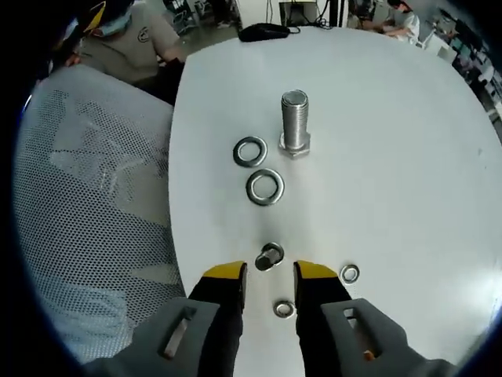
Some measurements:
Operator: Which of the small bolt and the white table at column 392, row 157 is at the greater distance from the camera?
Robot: The white table
